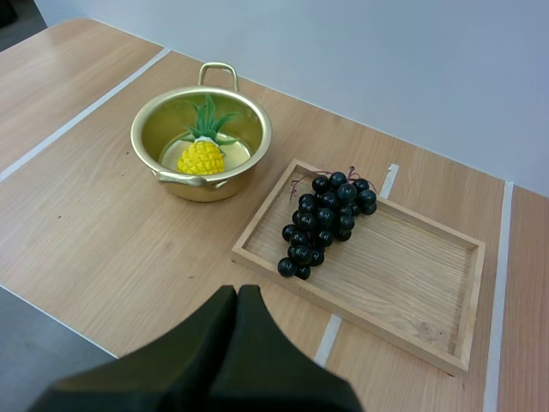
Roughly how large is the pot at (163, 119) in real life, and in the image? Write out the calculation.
Actual span ≈ 15.9 cm
Edge pixels: (170, 91), (242, 188)
Span in pixels = sqrt((242 - 170)^2 + (188 - 91)^2) = 121 px
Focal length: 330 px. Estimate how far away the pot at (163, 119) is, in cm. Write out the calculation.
Distance = focal length * actual span / span in pixels = 330 * 15.9 / 121 = 43.4 cm
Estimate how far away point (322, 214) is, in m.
0.36
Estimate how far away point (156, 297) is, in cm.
35.2
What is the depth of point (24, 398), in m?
0.92
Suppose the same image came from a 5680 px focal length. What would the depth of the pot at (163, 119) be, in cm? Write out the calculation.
Distance = focal length * actual span / span in pixels = 5680 * 15.9 / 121 = 746.4 cm
